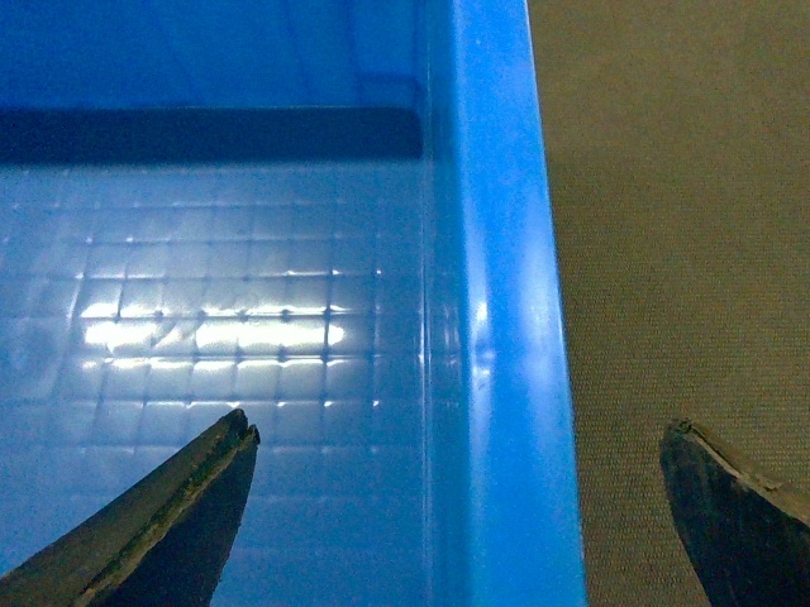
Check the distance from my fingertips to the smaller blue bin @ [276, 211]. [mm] 202 mm in a straight line.
